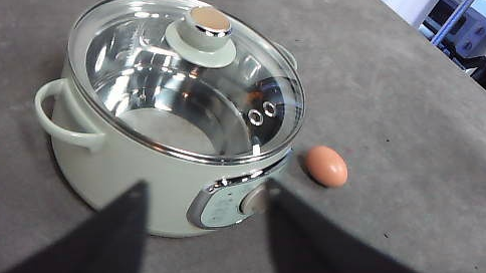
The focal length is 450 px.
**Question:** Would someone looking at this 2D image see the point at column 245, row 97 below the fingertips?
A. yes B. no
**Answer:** B

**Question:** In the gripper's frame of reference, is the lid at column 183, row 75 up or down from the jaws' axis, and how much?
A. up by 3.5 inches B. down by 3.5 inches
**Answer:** B

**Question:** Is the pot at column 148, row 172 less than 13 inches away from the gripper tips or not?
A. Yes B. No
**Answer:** A

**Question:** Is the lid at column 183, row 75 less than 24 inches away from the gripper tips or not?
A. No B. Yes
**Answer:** B

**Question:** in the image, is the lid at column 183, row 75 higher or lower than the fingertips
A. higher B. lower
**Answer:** A

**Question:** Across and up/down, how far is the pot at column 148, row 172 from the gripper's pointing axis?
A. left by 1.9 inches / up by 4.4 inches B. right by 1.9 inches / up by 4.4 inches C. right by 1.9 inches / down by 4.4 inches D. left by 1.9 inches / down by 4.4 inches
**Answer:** D

